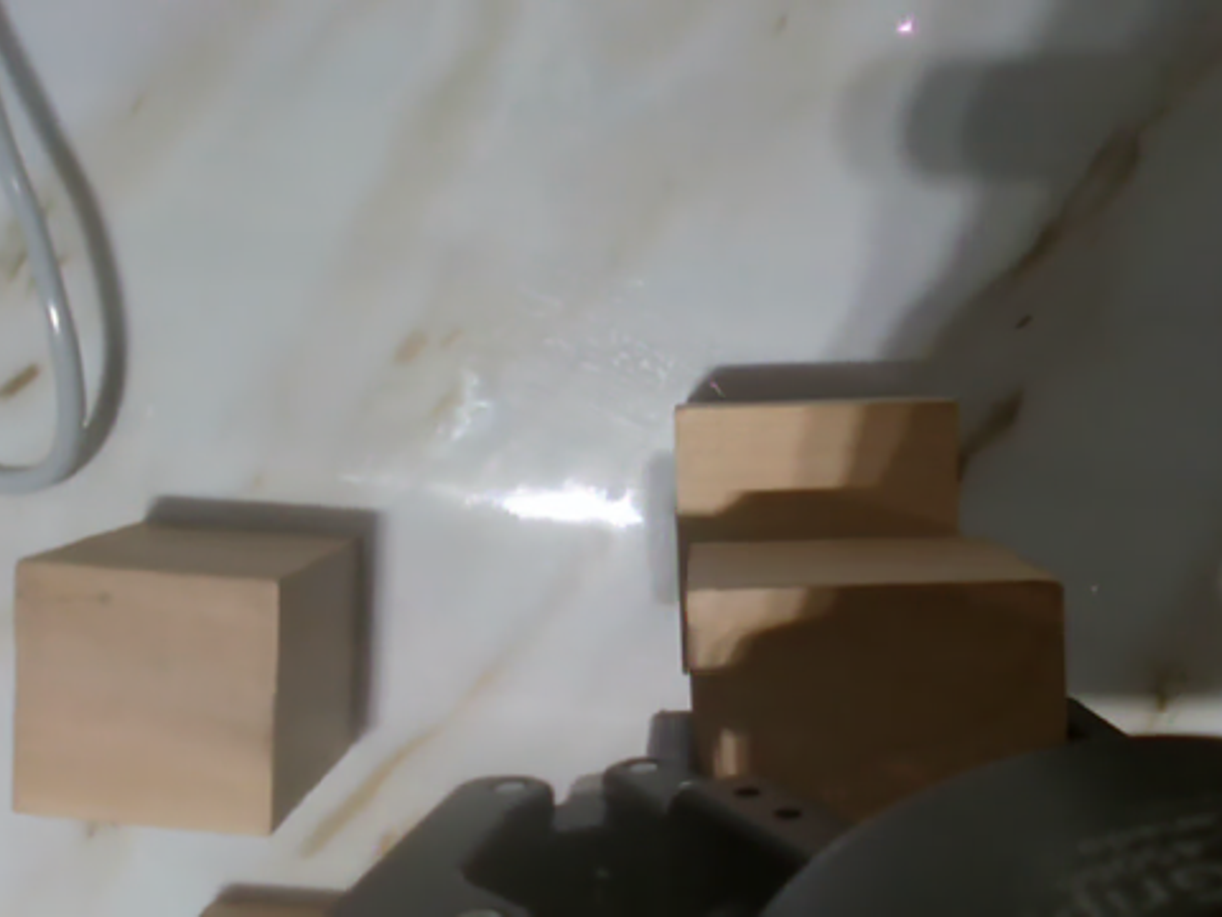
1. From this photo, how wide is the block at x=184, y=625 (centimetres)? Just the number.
7.9
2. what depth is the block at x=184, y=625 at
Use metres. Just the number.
0.255
